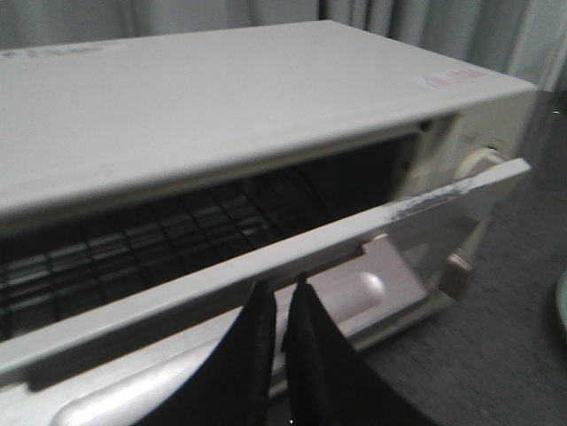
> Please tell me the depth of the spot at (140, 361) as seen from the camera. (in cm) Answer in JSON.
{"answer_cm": 13.1}
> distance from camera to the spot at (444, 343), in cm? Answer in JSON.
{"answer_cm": 30.5}
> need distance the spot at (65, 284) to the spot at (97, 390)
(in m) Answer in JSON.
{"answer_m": 0.205}
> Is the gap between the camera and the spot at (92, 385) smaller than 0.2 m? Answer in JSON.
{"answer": true}
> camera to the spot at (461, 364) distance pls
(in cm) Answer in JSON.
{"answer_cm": 29.2}
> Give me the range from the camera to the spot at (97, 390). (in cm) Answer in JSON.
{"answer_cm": 12.3}
